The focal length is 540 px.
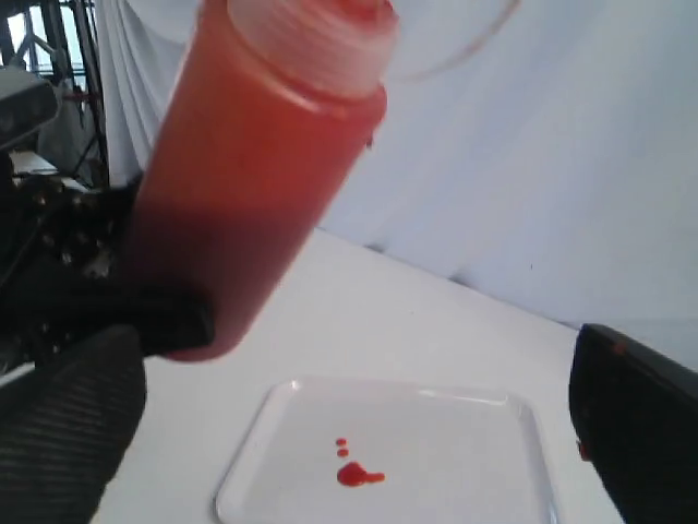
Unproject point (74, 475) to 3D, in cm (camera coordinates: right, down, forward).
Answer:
(-4.8, 4.1, 9.6)

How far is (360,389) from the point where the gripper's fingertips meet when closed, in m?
0.460

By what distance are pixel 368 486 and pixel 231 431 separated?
0.465ft

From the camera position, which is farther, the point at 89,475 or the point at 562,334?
the point at 562,334

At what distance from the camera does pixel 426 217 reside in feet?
2.720

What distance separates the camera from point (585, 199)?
618 mm

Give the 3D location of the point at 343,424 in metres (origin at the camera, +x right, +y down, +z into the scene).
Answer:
(-0.005, 0.174, 0.511)

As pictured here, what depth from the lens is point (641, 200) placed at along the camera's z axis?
56.9 cm

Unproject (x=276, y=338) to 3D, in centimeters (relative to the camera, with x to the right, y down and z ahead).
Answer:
(-8.9, 12.3, 66.7)

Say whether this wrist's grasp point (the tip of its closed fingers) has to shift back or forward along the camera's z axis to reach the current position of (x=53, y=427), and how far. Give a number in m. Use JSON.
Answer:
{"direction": "back", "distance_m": 0.031}

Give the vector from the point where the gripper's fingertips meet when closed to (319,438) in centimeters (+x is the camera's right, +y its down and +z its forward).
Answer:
(-2.8, 14.8, 37.4)

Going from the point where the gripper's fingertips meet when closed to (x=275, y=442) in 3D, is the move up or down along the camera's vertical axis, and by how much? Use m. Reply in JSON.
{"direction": "down", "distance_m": 0.150}

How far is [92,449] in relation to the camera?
0.101 m

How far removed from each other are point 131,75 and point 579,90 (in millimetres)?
956

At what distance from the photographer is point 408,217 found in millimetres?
861

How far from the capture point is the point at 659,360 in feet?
0.323

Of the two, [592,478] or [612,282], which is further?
[612,282]

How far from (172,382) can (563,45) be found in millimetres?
554

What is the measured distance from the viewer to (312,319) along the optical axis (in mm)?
713

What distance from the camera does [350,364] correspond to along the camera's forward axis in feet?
2.000

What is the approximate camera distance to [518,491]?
0.432m

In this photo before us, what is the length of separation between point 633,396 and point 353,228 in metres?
0.883

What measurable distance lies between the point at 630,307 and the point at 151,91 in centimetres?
100.0

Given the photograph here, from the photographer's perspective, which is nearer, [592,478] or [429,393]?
[592,478]

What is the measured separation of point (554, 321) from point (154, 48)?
36.06 inches

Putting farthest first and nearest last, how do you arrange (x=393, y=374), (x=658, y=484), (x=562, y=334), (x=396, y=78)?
1. (x=396, y=78)
2. (x=562, y=334)
3. (x=393, y=374)
4. (x=658, y=484)

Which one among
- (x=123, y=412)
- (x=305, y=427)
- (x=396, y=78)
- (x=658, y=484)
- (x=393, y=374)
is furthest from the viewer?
(x=396, y=78)
